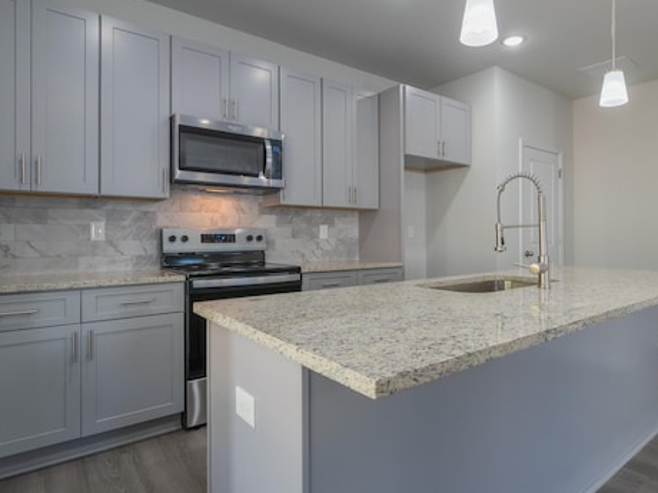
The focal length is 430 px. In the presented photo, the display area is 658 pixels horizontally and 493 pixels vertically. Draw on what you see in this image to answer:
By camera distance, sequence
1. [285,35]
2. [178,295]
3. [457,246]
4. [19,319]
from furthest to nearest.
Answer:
1. [457,246]
2. [285,35]
3. [178,295]
4. [19,319]

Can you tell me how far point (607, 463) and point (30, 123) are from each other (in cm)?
334

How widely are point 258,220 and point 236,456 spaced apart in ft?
7.60

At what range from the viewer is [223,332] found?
1.40 m

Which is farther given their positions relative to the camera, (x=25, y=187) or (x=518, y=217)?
(x=518, y=217)

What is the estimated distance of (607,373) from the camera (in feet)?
6.31

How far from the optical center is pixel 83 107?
2499 mm

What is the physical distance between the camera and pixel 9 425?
7.05 ft

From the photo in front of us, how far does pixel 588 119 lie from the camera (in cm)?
449

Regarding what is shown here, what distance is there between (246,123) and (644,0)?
2.80 m

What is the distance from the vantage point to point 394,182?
3.61m

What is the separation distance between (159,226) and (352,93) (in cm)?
184

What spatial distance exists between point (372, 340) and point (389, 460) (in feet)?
1.35

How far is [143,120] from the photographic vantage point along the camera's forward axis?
8.76 feet

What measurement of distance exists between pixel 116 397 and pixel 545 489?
2.10 m

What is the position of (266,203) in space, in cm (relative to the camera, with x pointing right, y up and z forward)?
(-47, 34, 341)

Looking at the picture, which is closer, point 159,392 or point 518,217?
point 159,392

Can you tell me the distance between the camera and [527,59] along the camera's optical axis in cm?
359

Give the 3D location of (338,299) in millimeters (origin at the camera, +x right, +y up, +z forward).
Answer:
(39, -186, 1523)

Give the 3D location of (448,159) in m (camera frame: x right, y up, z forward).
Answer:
(1.11, 0.80, 3.82)

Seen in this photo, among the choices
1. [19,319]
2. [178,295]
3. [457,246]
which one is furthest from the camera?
[457,246]

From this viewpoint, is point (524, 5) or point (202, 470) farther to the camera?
point (524, 5)

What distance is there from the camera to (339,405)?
3.38 feet
